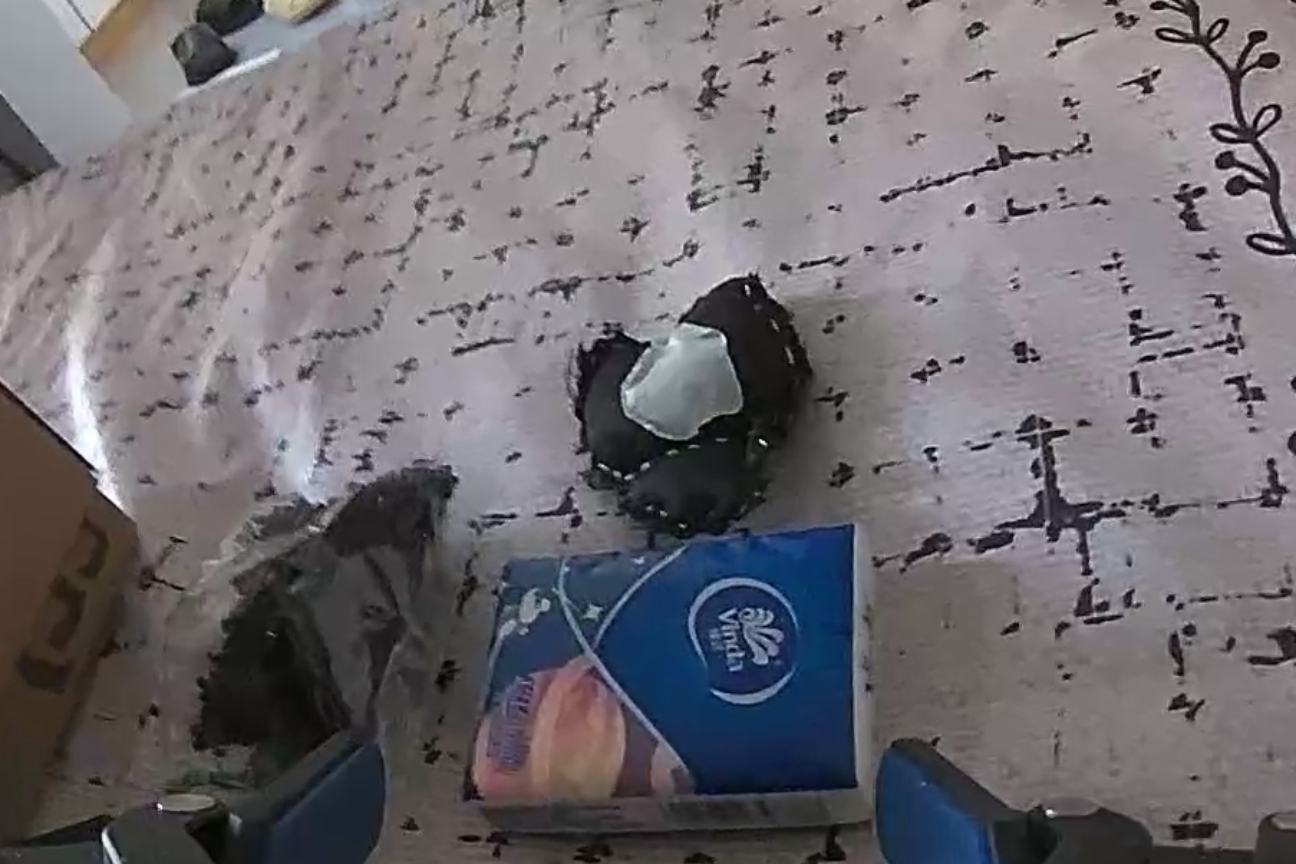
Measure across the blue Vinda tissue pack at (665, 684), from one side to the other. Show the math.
True span ≈ 5.0 cm
Edge pixels: (661, 551), (671, 829)
Span in the image = sqrt((671 - 661)^2 + (829 - 551)^2) = 278 px
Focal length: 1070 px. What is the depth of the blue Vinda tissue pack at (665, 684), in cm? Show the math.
Distance from the camera = focal length * true span / span in the image = 1070 * 5.0 / 278 = 19.2 cm
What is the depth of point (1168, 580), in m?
0.164
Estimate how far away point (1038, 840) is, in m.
0.089
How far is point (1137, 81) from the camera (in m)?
0.227
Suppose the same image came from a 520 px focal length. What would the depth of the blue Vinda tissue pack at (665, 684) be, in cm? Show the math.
Distance from the camera = focal length * true span / span in the image = 520 * 5.0 / 278 = 9.4 cm
